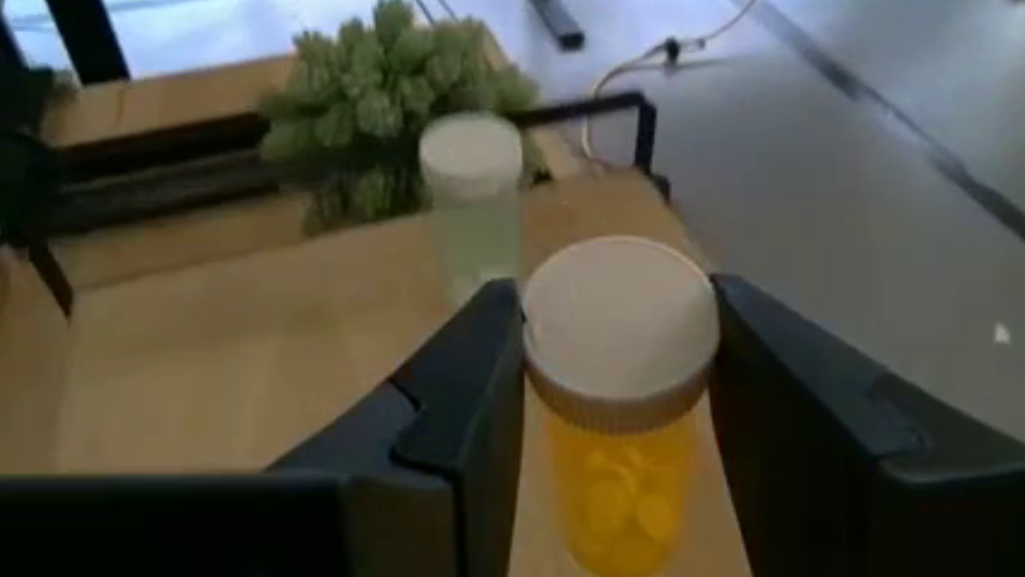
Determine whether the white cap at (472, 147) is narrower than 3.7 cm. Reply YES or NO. YES
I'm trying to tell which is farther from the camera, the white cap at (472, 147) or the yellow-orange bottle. the white cap
